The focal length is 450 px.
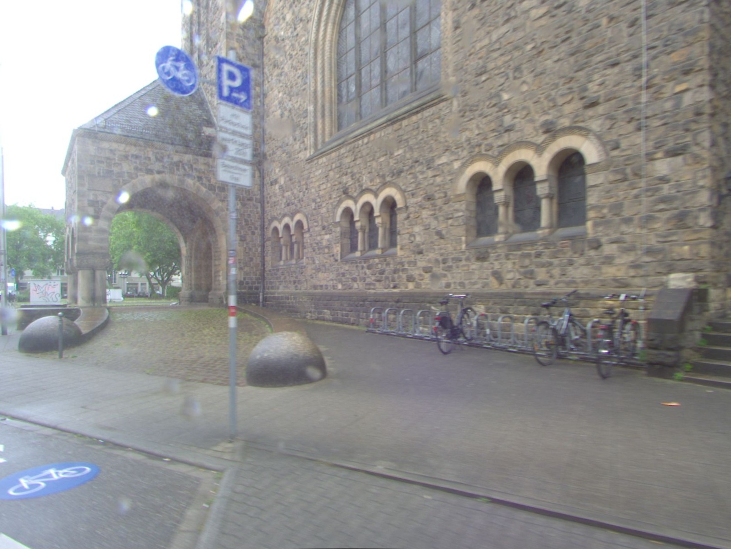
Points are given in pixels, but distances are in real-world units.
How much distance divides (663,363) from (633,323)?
34.6 inches

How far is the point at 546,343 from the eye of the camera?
753 centimetres

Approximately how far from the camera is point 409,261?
40.1 feet

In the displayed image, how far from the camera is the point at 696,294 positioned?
6.55 m

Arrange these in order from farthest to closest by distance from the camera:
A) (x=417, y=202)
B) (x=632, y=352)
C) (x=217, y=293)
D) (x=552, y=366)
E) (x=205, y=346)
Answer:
(x=217, y=293) > (x=417, y=202) > (x=205, y=346) > (x=552, y=366) > (x=632, y=352)

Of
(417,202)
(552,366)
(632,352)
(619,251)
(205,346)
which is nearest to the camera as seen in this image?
(632,352)

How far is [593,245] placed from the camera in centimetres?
841

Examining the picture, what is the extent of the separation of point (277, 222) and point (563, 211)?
40.2 feet

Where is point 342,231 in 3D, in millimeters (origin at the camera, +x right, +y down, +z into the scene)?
(-784, -1394, 15056)

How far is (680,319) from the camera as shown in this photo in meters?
6.23

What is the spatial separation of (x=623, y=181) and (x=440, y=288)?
467 centimetres

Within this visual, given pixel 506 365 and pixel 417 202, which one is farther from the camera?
pixel 417 202

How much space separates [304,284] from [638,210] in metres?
11.5

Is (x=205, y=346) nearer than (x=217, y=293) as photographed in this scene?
Yes

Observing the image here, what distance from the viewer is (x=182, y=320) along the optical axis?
14.6 meters

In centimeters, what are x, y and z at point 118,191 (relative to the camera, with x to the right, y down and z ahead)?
(-919, -294, 1634)

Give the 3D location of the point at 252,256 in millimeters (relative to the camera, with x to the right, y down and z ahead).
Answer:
(-4961, -746, 19449)

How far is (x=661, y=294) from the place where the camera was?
22.3ft

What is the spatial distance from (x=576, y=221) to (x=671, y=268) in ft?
6.74

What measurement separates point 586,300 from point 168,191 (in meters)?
17.1

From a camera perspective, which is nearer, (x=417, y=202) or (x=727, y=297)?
(x=727, y=297)

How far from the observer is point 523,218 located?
394 inches

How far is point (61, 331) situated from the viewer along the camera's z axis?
30.3 feet
